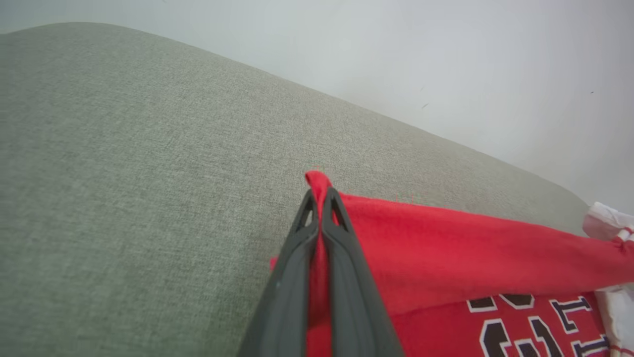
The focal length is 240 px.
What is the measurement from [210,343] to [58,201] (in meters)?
0.100

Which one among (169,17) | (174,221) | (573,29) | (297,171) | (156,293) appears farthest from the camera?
(573,29)

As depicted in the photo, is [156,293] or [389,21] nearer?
[156,293]

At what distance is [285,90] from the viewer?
0.283 meters

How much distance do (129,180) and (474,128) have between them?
67.9 centimetres

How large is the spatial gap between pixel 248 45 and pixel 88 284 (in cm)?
45.0

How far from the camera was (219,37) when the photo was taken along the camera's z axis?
16.28 inches

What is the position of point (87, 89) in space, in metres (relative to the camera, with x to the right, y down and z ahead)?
(-0.163, -0.073, 0.162)

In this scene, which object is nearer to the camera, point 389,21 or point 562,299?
point 562,299

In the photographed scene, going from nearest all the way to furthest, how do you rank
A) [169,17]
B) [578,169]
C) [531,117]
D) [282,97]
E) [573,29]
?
[282,97], [169,17], [573,29], [531,117], [578,169]

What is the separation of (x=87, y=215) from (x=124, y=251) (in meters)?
0.027

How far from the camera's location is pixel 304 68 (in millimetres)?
462

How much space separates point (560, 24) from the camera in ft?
1.409

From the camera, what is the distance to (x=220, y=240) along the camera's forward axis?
0.418ft

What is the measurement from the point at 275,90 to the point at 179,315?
0.238 meters

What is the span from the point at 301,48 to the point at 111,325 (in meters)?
0.474

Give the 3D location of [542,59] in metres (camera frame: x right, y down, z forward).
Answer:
(0.479, -0.280, 0.474)

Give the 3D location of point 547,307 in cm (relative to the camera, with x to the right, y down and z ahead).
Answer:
(18.7, 9.3, 18.2)

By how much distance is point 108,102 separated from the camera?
0.161 metres

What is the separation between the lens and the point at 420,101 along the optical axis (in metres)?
0.524

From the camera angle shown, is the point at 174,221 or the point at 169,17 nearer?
the point at 174,221

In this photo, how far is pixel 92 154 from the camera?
131 mm

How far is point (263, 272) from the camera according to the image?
0.126m
